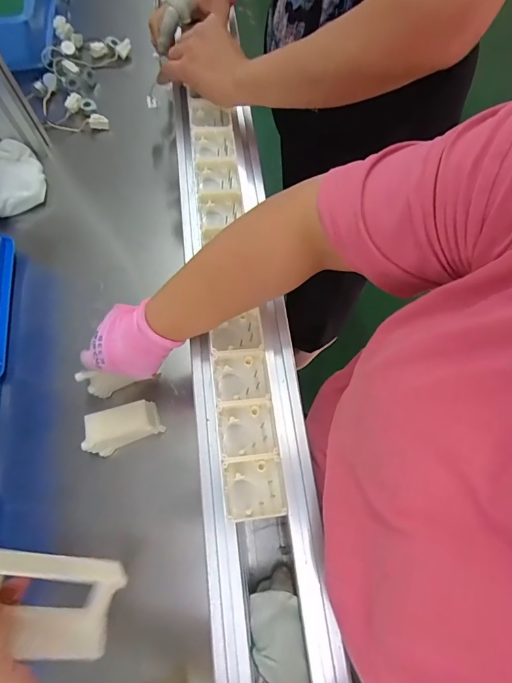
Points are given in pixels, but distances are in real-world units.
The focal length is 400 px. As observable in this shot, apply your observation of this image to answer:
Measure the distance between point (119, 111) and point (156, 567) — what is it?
2.578 ft

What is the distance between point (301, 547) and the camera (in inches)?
13.23

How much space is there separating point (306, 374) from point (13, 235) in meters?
0.940

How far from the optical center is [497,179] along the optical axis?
19.0 cm

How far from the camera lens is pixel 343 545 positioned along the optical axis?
27.1 cm

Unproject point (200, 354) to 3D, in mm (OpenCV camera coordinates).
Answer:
(-56, 13, 399)

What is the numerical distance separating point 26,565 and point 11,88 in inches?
26.71

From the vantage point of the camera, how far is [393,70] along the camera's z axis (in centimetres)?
35.9

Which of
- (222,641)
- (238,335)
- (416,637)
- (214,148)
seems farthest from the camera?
(214,148)

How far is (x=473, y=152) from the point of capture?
204 mm

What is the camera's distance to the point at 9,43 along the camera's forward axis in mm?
694

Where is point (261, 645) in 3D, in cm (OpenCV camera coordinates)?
(0.5, 24.3, 31.8)

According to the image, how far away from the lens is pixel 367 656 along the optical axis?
222 mm

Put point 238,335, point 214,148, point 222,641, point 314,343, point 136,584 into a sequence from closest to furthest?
point 222,641 → point 238,335 → point 214,148 → point 136,584 → point 314,343

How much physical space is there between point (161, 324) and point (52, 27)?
0.783 m

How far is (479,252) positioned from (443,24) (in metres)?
0.256

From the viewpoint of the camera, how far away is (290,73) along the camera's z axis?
16.22 inches

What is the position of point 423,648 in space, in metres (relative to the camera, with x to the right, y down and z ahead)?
(0.082, 0.149, 0.194)

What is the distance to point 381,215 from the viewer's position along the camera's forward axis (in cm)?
24.8

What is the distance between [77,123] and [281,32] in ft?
1.270

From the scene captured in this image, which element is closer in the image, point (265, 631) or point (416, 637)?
point (416, 637)

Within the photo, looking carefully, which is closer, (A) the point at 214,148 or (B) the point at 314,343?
(A) the point at 214,148

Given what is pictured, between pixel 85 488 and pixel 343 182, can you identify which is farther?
pixel 85 488
